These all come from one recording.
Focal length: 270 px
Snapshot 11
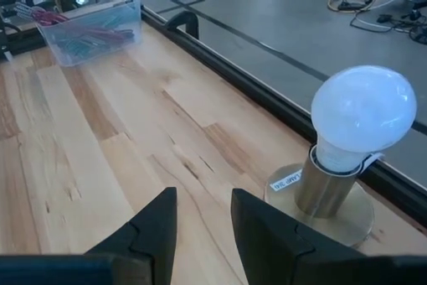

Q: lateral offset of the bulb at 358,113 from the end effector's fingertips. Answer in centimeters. Right by 9.8 cm.
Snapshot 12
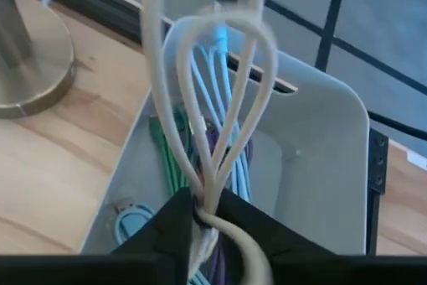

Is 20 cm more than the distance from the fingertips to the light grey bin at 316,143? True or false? True.
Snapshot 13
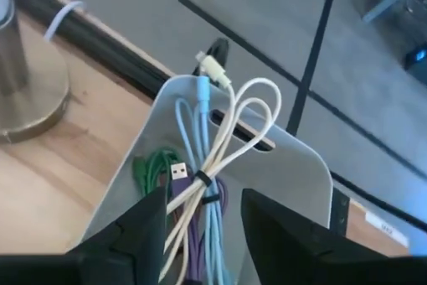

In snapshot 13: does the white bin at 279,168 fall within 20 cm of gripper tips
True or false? True.
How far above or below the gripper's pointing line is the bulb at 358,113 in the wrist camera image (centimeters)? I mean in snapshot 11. Up by 2.1 cm.
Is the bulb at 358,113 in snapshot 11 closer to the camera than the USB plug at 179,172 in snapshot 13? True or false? True.
